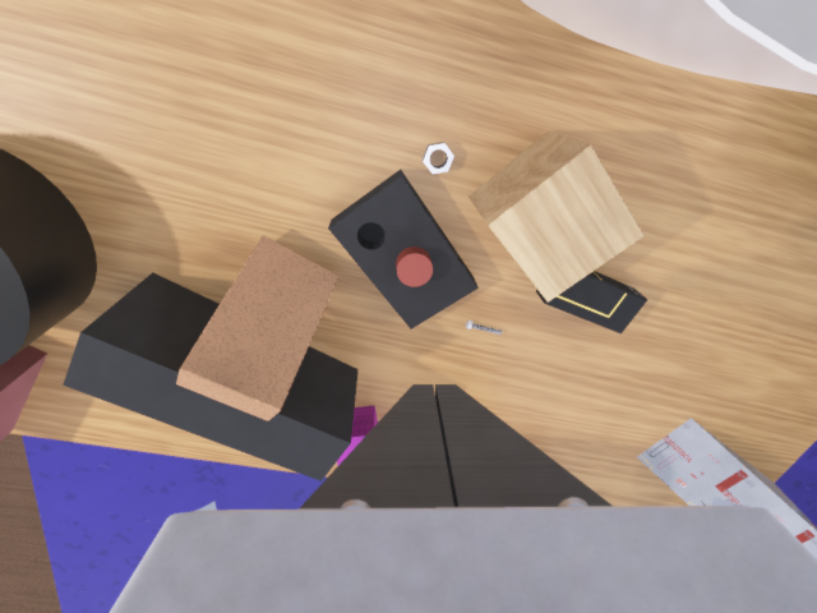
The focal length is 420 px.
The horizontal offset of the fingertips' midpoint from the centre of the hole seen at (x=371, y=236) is 0.028 m.
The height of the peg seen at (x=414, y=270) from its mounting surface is 0.009 m.
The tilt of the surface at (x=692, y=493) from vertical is 64°.
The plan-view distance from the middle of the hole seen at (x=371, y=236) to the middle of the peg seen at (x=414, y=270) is 0.025 m.
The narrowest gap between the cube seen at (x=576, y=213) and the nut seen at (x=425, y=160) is 0.018 m.
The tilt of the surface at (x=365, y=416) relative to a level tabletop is 90°.
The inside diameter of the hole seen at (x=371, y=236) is 0.014 m.
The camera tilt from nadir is 29°.
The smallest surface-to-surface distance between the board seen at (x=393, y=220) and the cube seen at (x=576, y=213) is 0.020 m.
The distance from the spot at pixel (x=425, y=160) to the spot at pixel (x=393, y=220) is 0.032 m.
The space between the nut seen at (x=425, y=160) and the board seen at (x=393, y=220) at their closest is 0.011 m.
